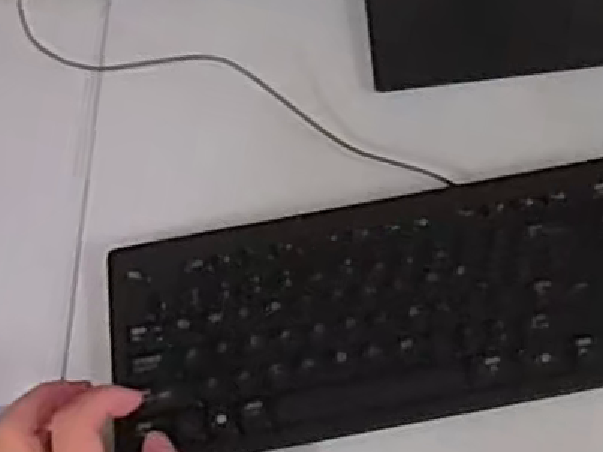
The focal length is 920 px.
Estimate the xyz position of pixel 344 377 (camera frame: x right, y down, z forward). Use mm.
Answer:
(24, 83, 501)

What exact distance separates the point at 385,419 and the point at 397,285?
74 millimetres

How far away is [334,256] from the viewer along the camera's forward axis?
1.750 ft

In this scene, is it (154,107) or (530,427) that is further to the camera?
(154,107)

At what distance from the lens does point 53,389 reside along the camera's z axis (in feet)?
1.504

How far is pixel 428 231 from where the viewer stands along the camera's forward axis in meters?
0.532

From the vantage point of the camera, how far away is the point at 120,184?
0.603 metres

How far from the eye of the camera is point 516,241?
519 mm

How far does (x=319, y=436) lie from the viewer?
1.642 ft

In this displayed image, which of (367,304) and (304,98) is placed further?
(304,98)

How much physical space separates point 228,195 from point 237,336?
105mm

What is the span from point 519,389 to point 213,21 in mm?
365

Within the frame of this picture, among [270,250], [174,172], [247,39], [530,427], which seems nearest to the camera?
[530,427]

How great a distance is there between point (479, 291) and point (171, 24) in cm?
32.9

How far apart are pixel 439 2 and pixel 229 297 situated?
262mm

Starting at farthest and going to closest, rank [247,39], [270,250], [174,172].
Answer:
[247,39] > [174,172] > [270,250]

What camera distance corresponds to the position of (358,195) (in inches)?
22.26

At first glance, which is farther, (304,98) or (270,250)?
(304,98)

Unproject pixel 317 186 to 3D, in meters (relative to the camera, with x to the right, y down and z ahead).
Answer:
(0.011, -0.025, 0.575)

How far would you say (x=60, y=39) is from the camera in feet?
2.213

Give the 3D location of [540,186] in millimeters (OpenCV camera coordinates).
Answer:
(142, -24, 540)

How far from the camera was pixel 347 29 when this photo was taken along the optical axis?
66.3cm

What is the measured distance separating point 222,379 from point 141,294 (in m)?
0.074
